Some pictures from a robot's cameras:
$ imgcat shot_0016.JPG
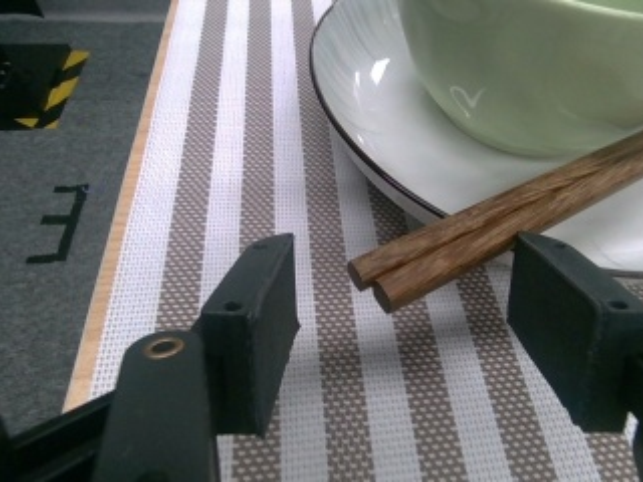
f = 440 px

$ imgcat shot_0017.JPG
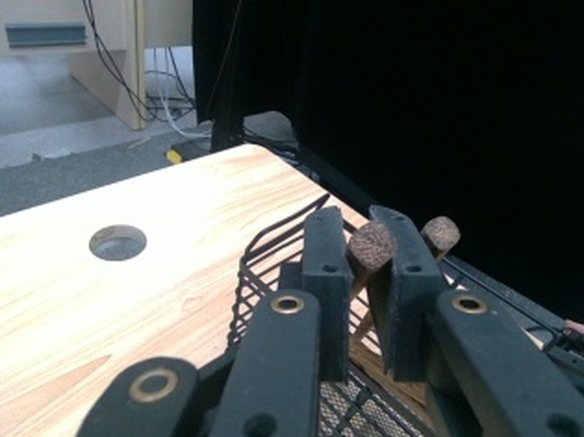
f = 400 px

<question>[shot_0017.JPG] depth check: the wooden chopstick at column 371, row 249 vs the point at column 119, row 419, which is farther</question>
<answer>the wooden chopstick at column 371, row 249</answer>
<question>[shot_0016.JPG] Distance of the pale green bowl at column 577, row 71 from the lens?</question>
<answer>107 millimetres</answer>
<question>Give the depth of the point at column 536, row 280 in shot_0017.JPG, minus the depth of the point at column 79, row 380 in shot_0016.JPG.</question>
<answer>992 millimetres</answer>
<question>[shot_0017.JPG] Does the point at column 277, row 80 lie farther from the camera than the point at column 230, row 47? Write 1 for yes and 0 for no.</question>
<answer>1</answer>
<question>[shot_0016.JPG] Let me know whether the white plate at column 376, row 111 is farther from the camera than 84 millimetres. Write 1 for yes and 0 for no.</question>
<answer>1</answer>
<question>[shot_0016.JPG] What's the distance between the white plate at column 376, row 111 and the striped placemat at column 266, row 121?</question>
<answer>46 millimetres</answer>
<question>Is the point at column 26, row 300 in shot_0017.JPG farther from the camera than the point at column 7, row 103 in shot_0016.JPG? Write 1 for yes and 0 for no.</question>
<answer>0</answer>
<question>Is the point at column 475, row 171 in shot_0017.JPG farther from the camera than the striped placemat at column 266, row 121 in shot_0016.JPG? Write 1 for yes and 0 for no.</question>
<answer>1</answer>
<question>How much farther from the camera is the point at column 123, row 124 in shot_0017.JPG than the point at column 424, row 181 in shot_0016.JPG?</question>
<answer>1548 millimetres</answer>
